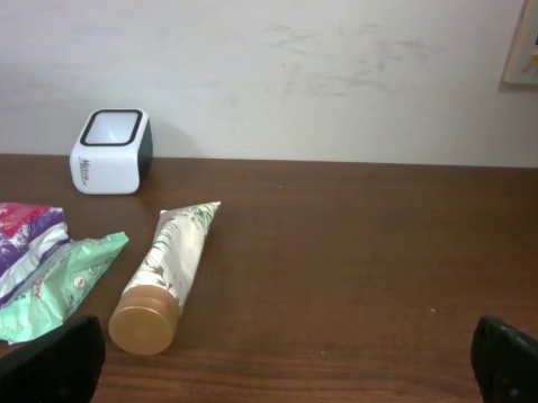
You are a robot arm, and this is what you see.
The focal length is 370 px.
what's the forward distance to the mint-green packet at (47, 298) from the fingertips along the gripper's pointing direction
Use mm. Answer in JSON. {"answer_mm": 150}
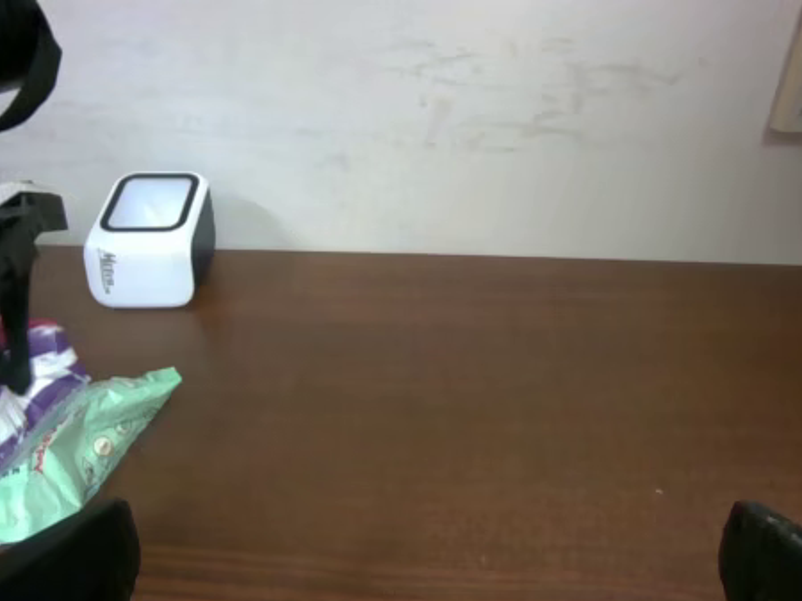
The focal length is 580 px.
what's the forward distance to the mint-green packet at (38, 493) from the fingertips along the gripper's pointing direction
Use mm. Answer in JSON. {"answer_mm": 147}
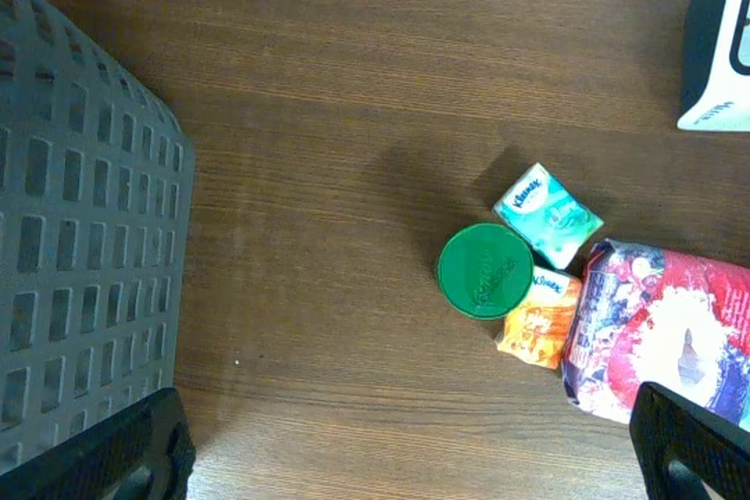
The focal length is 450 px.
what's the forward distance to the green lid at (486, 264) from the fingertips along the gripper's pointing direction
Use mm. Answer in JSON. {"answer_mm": 204}
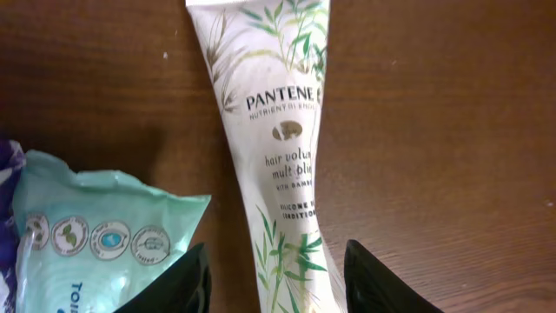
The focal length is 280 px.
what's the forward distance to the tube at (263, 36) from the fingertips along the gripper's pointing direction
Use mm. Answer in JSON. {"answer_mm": 77}
